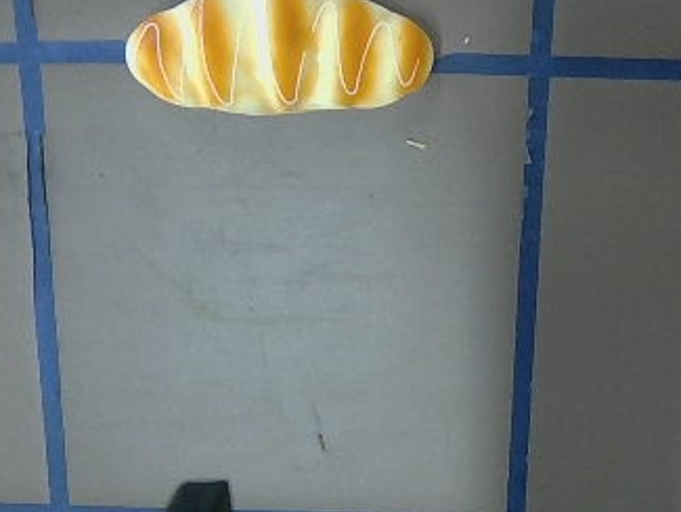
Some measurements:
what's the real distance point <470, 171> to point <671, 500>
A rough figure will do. 206 mm.
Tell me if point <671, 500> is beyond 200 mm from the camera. Yep.
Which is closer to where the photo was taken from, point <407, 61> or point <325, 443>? Point <407, 61>.
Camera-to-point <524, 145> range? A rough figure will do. 465 mm.
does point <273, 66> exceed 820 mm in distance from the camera Nope.
